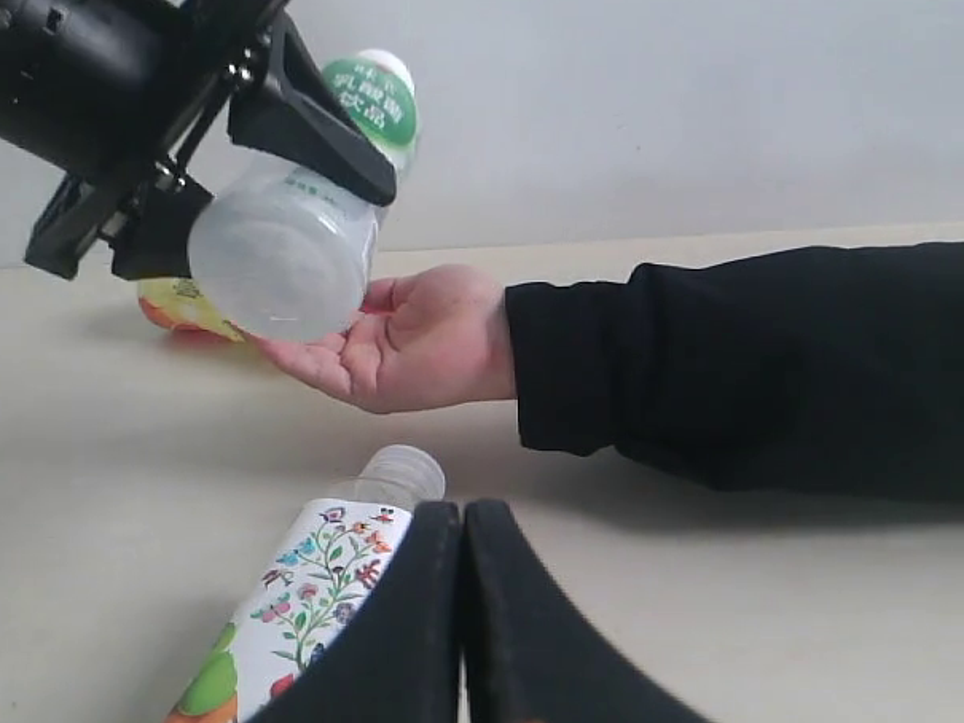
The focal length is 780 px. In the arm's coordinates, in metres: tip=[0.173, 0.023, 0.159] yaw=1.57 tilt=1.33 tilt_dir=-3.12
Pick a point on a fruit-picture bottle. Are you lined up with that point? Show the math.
Fruit-picture bottle: pixel (311, 602)
Spot straight below the gripper: below the picture
Gap right in the picture ≈ -0.059 m
Gap up in the picture ≈ 0.099 m
Picture right, in the arm's axes = (cos(yaw), sin(yaw)) = (cos(1.57), sin(1.57)) = (0.001, 1.000)
Picture up, in the arm's axes = (-sin(yaw), cos(yaw)) = (-1.000, 0.001)
Move = gap right × picture right + gap up × picture up = -0.059 × (0.001, 1.000) + 0.099 × (-1.000, 0.001) = (-0.099, -0.059) m
Goal = tip + move = (0.173, 0.023) + (-0.099, -0.059) = (0.074, -0.036) m
Distance to move = √((-0.099)² + (-0.059)²) = 0.115 m
Lined up (within 0.02 m)? 0.115 ≥ 0.02, so no
